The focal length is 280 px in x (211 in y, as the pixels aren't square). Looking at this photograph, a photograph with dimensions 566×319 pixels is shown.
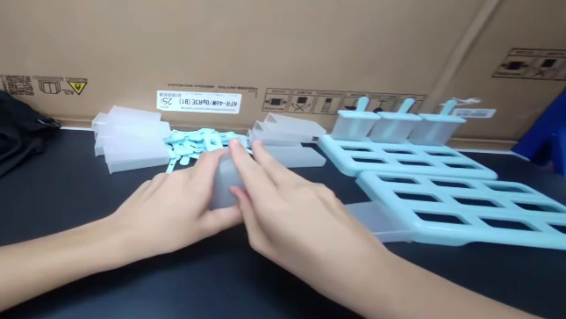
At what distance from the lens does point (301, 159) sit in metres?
0.448

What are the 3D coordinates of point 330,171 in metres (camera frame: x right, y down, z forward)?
(0.061, 0.019, 0.466)

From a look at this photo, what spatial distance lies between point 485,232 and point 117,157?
414 mm

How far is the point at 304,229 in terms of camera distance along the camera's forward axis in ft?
0.702

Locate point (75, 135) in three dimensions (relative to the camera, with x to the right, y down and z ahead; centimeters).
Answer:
(-35.4, -4.5, 40.8)

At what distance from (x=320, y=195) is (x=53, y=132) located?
1.412 feet

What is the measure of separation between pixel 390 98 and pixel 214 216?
0.407 metres

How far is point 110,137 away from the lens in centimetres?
35.7

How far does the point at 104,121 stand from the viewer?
1.251 feet

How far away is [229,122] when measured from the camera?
49.5cm

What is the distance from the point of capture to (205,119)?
48.1 cm

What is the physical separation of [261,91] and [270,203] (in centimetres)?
31.1

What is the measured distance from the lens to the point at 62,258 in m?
0.179

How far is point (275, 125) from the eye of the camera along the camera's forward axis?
0.484 meters

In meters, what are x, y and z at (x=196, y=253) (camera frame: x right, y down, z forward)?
(-0.077, 0.110, 0.262)

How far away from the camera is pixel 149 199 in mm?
234
